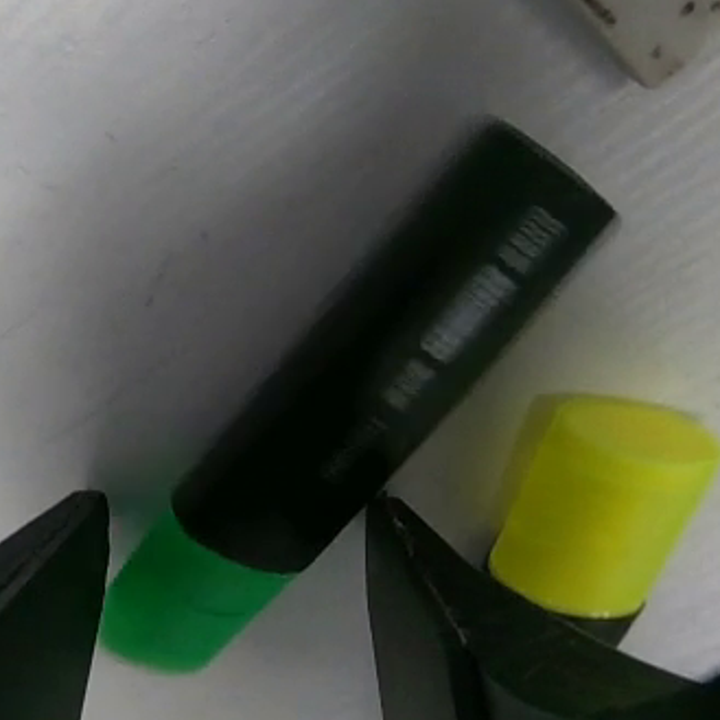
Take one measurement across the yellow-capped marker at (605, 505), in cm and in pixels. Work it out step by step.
True size ~ 2.6 cm
Edge pixels: (526, 462), (675, 544)
Apparent size = sqrt((675 - 526)**2 + (544 - 462)**2) = 170 px
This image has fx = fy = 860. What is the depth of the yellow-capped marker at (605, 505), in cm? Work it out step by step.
Distance from the camera = focal length * true size / apparent size = 860 * 2.6 / 170 = 13.2 cm
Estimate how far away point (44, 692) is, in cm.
11.0
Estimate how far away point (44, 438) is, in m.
0.14
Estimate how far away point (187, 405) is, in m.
0.14
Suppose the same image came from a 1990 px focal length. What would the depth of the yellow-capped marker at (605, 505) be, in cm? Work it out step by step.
Distance from the camera = focal length * true size / apparent size = 1990 * 2.6 / 170 = 30.4 cm
